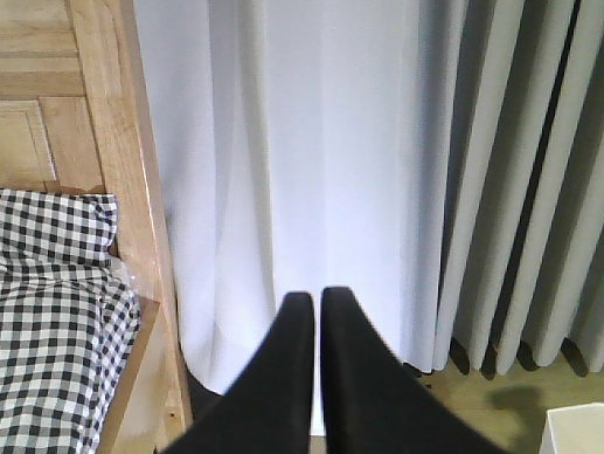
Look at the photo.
Looking at the spot at 29,200 and the spot at 173,378, the camera sits closer to the spot at 29,200.
From where the picture was taken, the spot at 159,313 is about 93.9 cm away.
From the lens, the spot at 325,281 is about 100.9 cm away.
As for the spot at 321,318 and the spot at 231,55, the farther away is the spot at 231,55.
The direct distance between the spot at 29,200 and the spot at 159,313 works out to 25.9 cm.
Relative to the camera, the spot at 245,444 sits at a depth of 6.9 cm.
The spot at 231,55 and the spot at 321,318 sit about 81.3 cm from each other.
The 3D distance between the spot at 173,378 and the spot at 325,281 comes to 31.2 cm.
